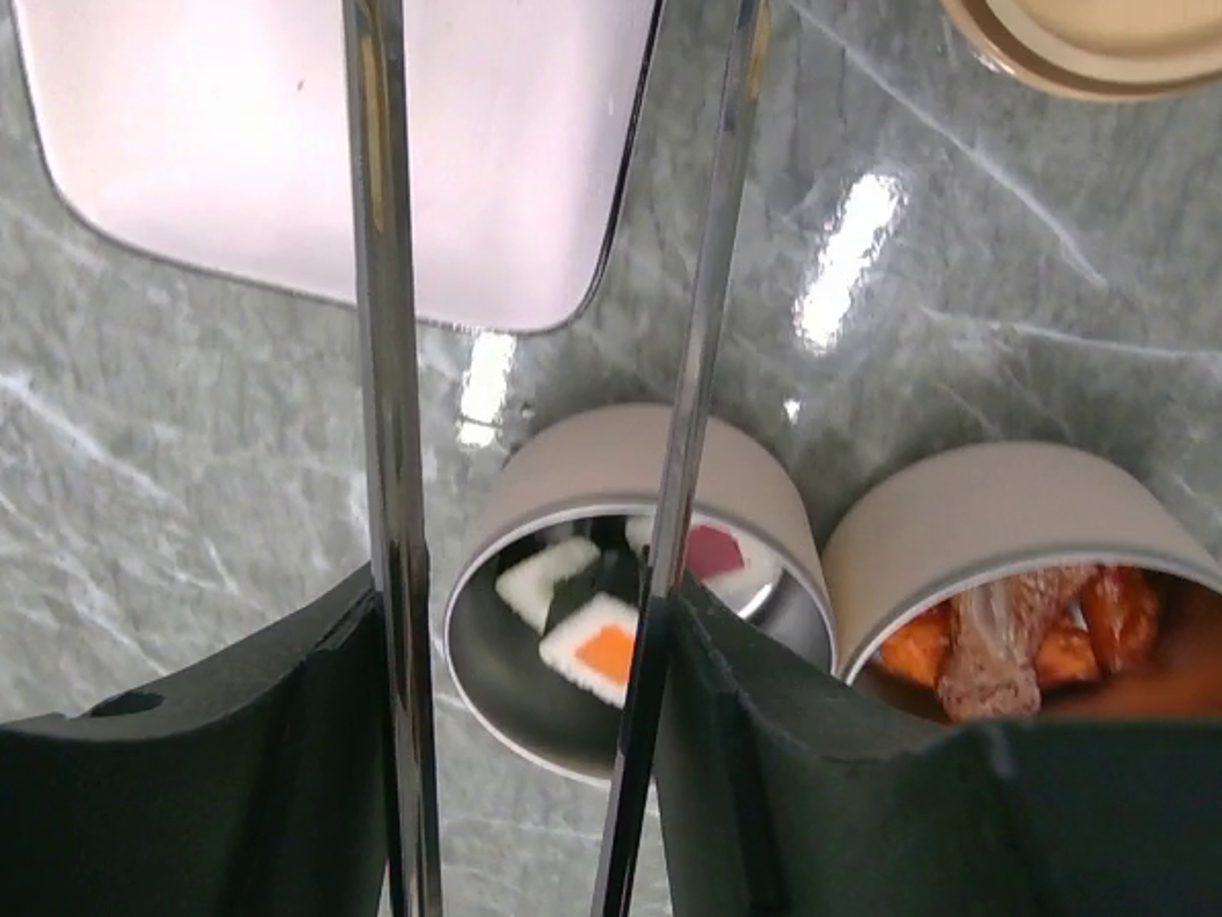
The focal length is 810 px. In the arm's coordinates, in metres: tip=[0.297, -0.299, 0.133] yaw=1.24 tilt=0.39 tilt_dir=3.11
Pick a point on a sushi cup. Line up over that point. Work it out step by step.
Sushi cup: pixel (974, 515)
Where the gripper would land: (596, 335)
Error right in the image ≈ 0.110 m
Error up in the image ≈ -0.032 m
Image right, in the arm's axes = (cos(yaw), sin(yaw)) = (cos(1.24), sin(1.24)) = (0.325, 0.946)
Image up, in the arm's axes = (-sin(yaw), cos(yaw)) = (-0.946, 0.325)
Move = error right · image right + error up · image up = 0.110 · (0.325, 0.946) + (-0.032) · (-0.946, 0.325) = (0.066, 0.094) m
New position = tip + move = (0.297, -0.299) + (0.066, 0.094) = (0.363, -0.205) m
Length of the move = √(0.066² + 0.094²) = 0.115 m
Lined up before the move (within 0.02 m)? 0.115 ≥ 0.02, so no
